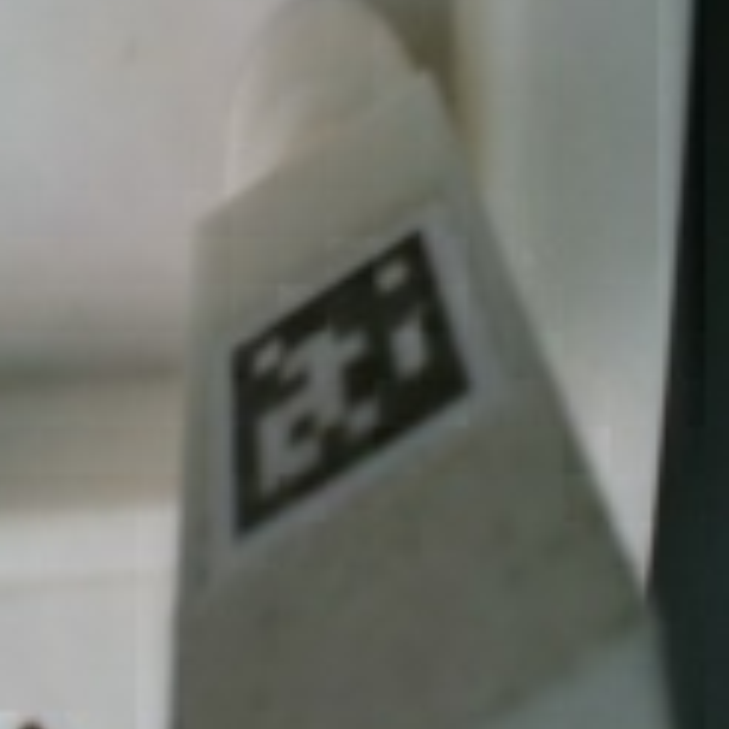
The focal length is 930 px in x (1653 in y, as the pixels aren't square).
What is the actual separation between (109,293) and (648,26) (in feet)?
0.28

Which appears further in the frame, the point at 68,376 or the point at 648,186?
the point at 68,376

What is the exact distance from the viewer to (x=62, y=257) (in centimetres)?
14.9

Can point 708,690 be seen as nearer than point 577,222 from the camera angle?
No

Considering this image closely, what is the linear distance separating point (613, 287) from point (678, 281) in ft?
0.12

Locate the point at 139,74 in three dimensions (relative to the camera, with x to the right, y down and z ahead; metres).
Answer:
(-0.034, -0.025, 0.143)

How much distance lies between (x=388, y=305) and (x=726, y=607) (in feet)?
0.36

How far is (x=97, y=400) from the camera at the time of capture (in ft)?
0.48

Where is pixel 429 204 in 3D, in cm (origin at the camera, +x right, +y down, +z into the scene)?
(0.7, -1.0, 10.5)

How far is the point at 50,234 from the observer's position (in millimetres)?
148

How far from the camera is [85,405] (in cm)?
14.7

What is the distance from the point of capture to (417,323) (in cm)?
9.3

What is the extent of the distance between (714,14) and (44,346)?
11.2cm

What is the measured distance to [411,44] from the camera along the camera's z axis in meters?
0.14

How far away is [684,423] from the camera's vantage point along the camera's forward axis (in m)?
0.17

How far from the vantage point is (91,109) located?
144 millimetres

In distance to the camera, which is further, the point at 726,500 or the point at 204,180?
the point at 726,500
